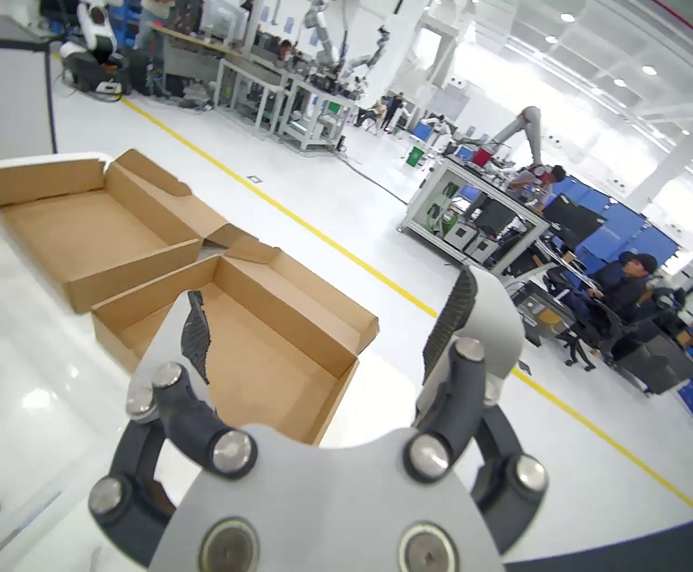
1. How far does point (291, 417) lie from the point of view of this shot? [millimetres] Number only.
388
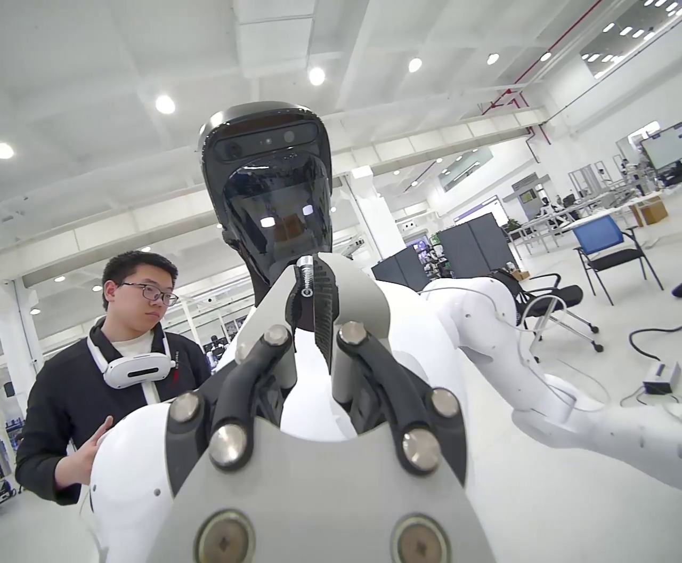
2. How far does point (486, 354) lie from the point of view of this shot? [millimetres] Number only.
389
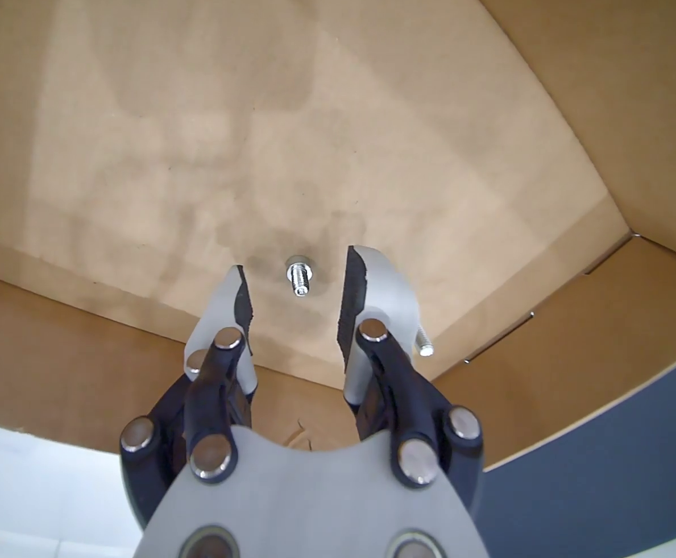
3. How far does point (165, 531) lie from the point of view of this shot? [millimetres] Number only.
45
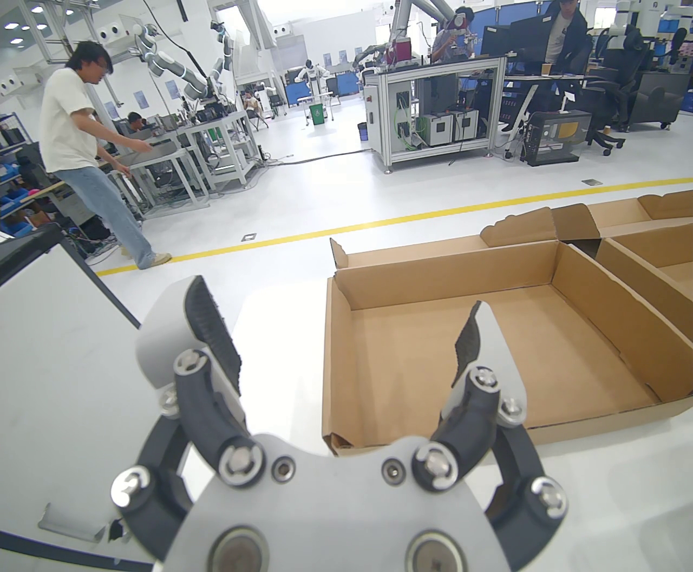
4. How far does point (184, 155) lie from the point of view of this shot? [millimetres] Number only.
3036
